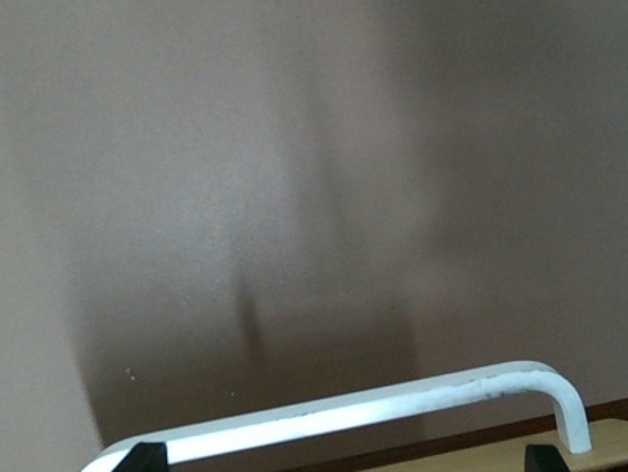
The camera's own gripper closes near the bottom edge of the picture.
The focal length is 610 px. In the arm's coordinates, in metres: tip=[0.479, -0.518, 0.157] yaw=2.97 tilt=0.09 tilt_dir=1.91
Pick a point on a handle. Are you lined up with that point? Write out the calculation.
Handle: pixel (350, 410)
Where the gripper would land: (349, 411)
Gap right in the picture ≈ 0.000 m
Gap up in the picture ≈ 0.000 m
Picture right, in the arm's axes = (cos(yaw), sin(yaw)) = (cos(2.97), sin(2.97)) = (-0.985, 0.171)
Picture up, in the arm's axes = (-sin(yaw), cos(yaw)) = (-0.171, -0.985)
Move = gap right · picture right + gap up · picture up = 0.000 · (-0.985, 0.171) + 0.000 · (-0.171, -0.985) = (0.000, 0.000) m
Target = tip + move = (0.479, -0.518) + (0.000, 0.000) = (0.479, -0.518) m
Distance to move = √(0.000² + 0.000²) = 0.000 m
Lined up (within 0.02 m)? 0.000 < 0.02, so yes
